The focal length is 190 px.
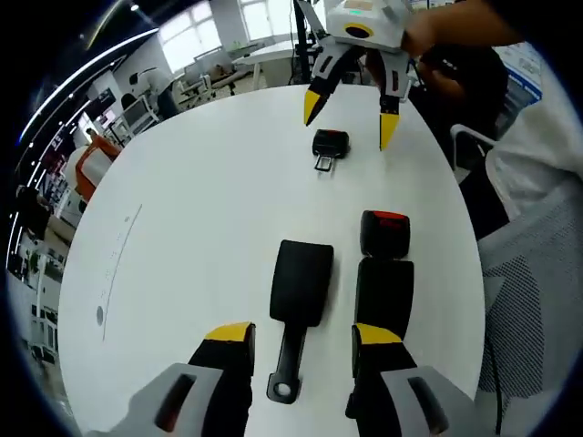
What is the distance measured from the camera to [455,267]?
0.16 meters

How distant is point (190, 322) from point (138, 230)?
0.672 ft

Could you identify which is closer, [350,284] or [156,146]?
[350,284]

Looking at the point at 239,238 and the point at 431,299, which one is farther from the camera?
the point at 239,238

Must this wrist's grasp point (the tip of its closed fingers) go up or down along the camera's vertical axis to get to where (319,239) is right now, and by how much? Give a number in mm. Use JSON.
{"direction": "up", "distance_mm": 51}

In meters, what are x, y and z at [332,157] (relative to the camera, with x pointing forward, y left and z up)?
(0.256, -0.048, 0.105)

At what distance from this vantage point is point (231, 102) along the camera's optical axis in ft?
1.45

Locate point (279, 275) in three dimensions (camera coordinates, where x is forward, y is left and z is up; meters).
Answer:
(0.160, 0.017, -0.037)

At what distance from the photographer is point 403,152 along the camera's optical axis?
0.25m

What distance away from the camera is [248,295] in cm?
18.3

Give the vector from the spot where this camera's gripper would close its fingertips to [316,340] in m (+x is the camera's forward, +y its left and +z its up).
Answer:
(0.039, -0.012, -0.039)

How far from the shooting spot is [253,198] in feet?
0.79

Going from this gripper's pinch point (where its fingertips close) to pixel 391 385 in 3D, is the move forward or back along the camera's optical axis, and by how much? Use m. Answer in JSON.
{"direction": "back", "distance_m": 0.068}

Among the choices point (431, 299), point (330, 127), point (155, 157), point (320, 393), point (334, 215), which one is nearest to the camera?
point (320, 393)

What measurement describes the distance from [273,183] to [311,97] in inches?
4.92

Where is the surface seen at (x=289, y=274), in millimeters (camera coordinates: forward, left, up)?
(158, 8, -35)

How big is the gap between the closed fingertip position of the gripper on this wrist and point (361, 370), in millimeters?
53

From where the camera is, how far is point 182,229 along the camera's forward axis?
234 mm

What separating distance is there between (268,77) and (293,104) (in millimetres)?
2227

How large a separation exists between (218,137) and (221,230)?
0.23 m

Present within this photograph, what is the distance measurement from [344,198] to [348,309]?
0.413ft

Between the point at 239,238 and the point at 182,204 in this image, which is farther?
the point at 182,204

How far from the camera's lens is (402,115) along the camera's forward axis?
1.021 ft

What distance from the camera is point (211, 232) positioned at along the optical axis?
8.85 inches

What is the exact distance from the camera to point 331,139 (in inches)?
9.80

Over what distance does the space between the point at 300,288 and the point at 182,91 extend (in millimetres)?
3503

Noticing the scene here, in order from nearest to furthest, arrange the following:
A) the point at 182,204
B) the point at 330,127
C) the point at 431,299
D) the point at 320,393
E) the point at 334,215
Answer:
the point at 320,393, the point at 431,299, the point at 334,215, the point at 182,204, the point at 330,127
